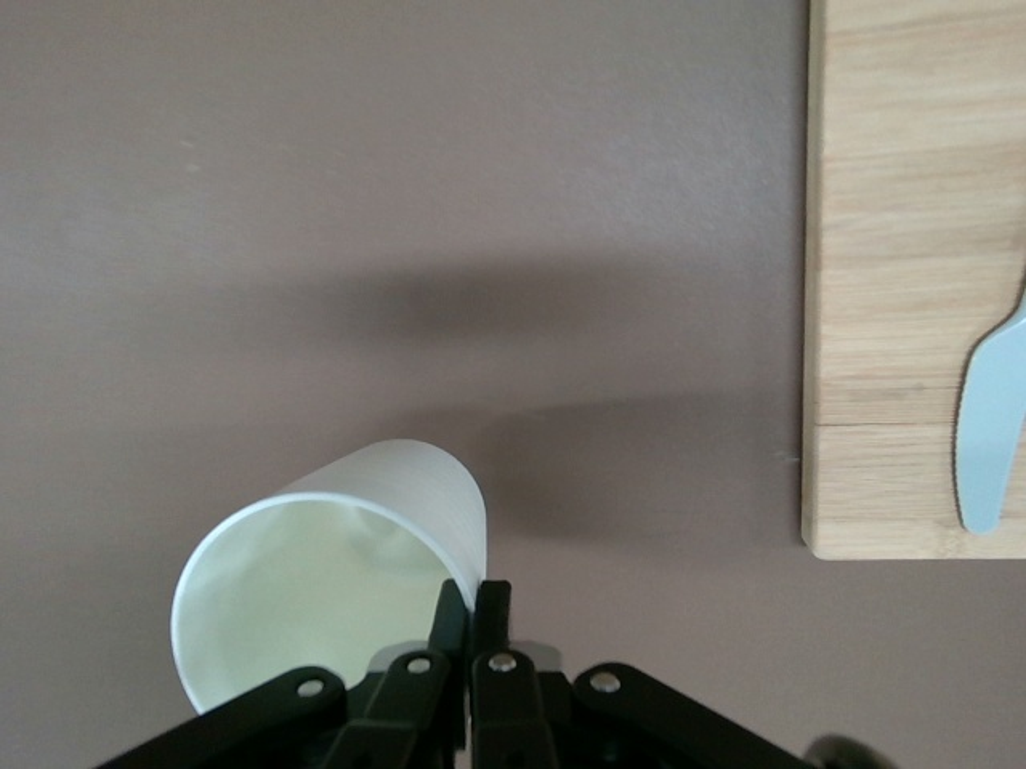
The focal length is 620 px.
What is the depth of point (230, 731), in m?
0.097
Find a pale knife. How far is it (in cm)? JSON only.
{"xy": [985, 433], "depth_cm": 22.1}
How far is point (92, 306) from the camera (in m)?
0.271
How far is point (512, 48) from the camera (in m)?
0.226
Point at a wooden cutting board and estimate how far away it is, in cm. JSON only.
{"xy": [914, 274], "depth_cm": 21.5}
